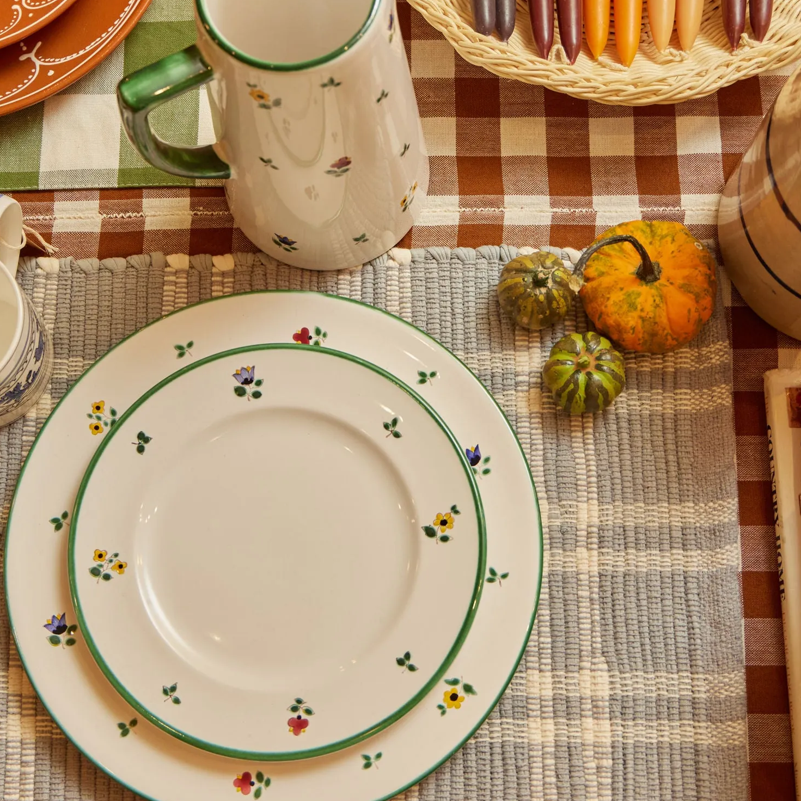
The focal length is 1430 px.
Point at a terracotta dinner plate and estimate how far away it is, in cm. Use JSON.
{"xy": [10, 61], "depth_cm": 84.6}
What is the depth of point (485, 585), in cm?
73.8
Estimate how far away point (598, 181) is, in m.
0.834
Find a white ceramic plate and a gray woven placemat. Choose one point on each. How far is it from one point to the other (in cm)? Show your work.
White ceramic plate: at (189, 763), depth ≈ 72.7 cm
Gray woven placemat: at (542, 749), depth ≈ 74.9 cm
Gap across the image ≈ 18.3 cm
Depth gap = 74.9 − 72.7 = 2.2 cm
Distance = √(gap across the image² + depth gap²) = √(18.3² + 2.2²) = 18.4 cm
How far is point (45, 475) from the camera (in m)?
0.766
